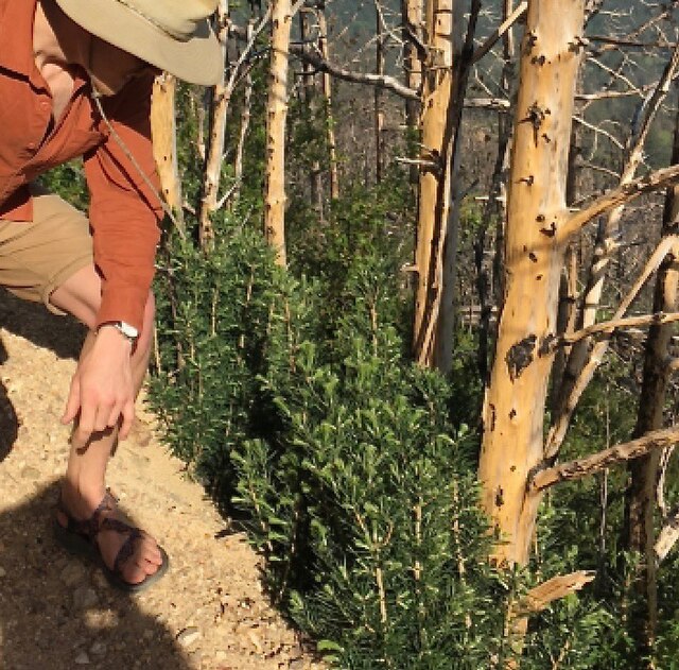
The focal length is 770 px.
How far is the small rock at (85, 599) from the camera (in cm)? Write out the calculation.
Edge pixels: (72, 597), (98, 597)
True span ≈ 8.7 cm
Apparent span = 98 - 72 = 26 px
Distance = focal length × true span / apparent span = 770 × 8.7 / 26 = 257.7 cm
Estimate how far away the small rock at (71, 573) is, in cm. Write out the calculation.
Edge pixels: (83, 565), (66, 585)
True span ≈ 9.1 cm
Apparent span = √((83 - 66)² + (585 - 565)²) = 26 px
Distance = focal length × true span / apparent span = 770 × 9.1 / 26 = 269.5 cm
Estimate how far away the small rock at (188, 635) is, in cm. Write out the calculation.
Edge pixels: (178, 643), (198, 628)
True span ≈ 8.4 cm
Apparent span = √((198 - 178)² + (643 - 628)²) = 25 px
Distance = focal length × true span / apparent span = 770 × 8.4 / 25 = 258.7 cm
